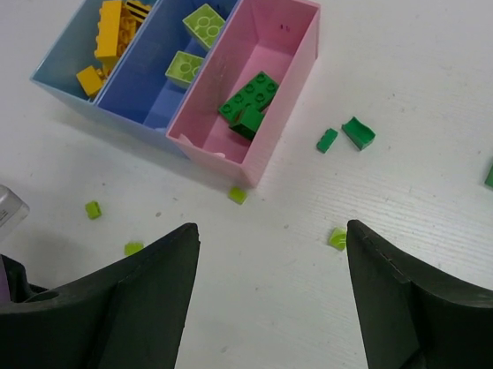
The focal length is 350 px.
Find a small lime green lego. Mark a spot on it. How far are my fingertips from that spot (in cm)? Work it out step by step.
Where the fingertips would meet: at (272, 228), depth: about 14.9 cm
Small lime green lego: at (337, 240), depth: about 32.3 cm
Ahead = object depth - fingertip depth = 32.3 - 14.9 = 17.4 cm
Right of the fingertips: about 5.4 cm
Down from the fingertips: about 3.3 cm
Distance = sqrt(ahead^2 + right^2 + down^2) = sqrt(17.4^2 + 5.4^2 + 3.3^2) = 18.5 cm
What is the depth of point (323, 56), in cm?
38.3
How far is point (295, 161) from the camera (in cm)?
35.4
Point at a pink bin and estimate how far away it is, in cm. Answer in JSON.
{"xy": [269, 35], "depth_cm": 37.5}
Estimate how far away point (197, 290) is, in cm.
32.9
